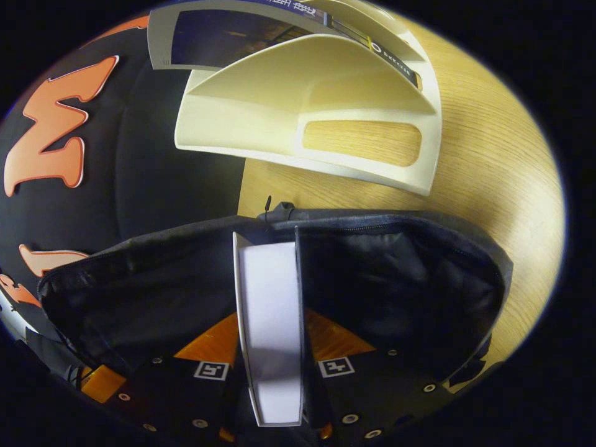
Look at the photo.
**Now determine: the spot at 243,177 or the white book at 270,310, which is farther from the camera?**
The spot at 243,177

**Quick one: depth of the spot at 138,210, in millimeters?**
About 337 millimeters

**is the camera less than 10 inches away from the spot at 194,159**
No

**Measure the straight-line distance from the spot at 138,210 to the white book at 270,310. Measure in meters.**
About 0.423 meters

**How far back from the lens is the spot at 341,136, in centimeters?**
About 23.1 centimeters

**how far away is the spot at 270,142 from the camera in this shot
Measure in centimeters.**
About 26.6 centimeters

